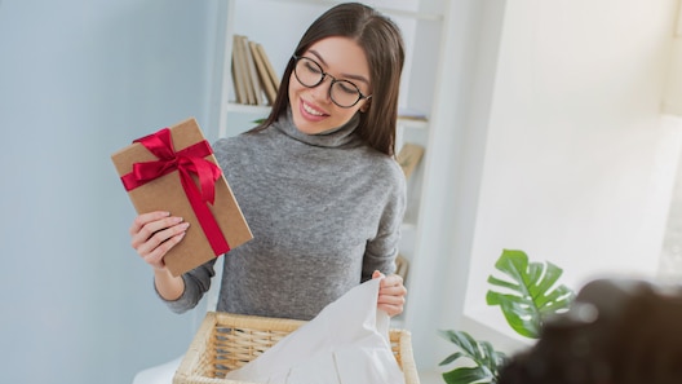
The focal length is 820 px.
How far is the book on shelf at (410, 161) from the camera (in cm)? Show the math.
Edge pixels: (423, 146), (405, 176)
Real span: about 10.8 cm
Span in pixels = sqrt((423 - 405)^2 + (176 - 146)^2) = 35 px
Depth = focal length * real span / span in pixels = 820 * 10.8 / 35 = 253.0 cm
